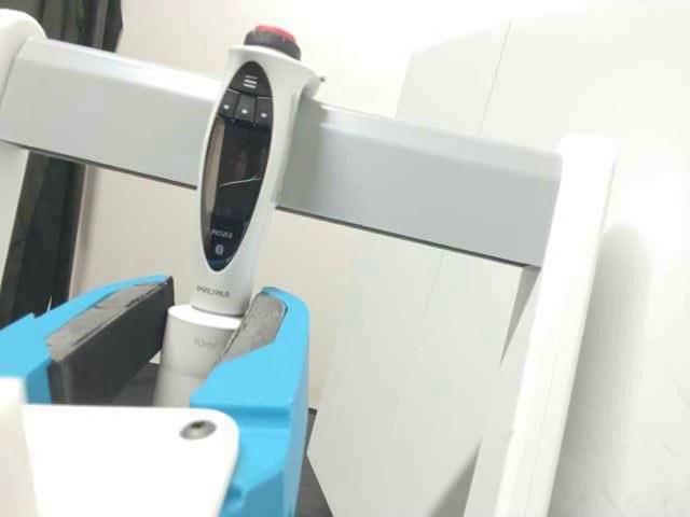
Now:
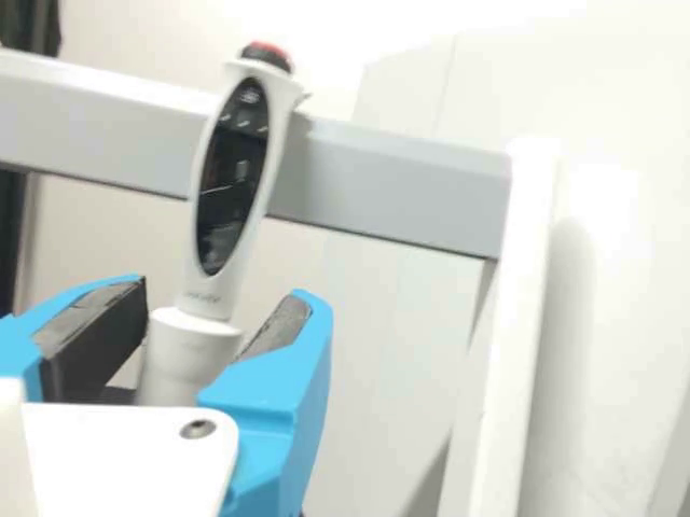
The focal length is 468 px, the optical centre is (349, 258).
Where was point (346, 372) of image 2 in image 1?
[376, 370]
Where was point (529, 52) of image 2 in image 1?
[587, 39]
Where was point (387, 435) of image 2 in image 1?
[414, 439]
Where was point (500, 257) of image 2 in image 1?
[542, 265]
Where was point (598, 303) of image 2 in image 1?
[651, 320]
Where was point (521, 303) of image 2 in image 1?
[561, 316]
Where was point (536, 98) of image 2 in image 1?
[592, 90]
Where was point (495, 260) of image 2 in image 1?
[536, 268]
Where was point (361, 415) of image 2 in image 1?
[389, 415]
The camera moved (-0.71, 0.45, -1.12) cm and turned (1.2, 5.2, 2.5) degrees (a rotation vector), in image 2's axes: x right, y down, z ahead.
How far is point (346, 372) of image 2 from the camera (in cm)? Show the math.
Match in image 1: (376, 370)
Lens distortion: small
Corrected for the turn = (376, 370) rotated by (-1.2, -5.2, -2.5) degrees = (339, 380)
Shift in y = 380 - 372 = 8 px, too small to triangulate
Estimated depth ≈ 41.7 cm
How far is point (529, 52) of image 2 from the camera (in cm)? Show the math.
Match in image 1: (587, 39)
Lens distortion: small
Corrected for the turn = (587, 39) rotated by (-1.2, -5.2, -2.5) degrees = (525, 50)
Shift in x = 525 - 529 = -4 px, too small to triangulate
Estimated depth ≈ 27.9 cm
